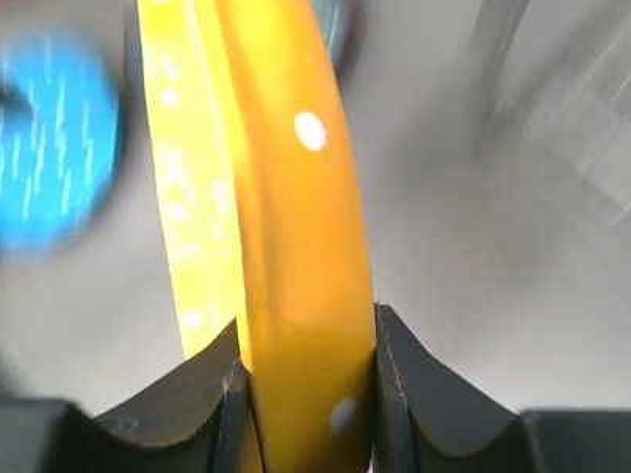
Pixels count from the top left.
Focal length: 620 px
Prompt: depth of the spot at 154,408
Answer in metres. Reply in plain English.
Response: I'd estimate 0.080 m.

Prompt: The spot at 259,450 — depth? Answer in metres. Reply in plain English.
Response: I'd estimate 0.101 m.

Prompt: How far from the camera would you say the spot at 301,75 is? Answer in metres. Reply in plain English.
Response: Estimated at 0.101 m.

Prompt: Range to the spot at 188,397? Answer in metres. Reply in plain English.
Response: Somewhere near 0.085 m.

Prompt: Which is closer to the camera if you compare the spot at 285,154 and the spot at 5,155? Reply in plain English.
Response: The spot at 285,154.

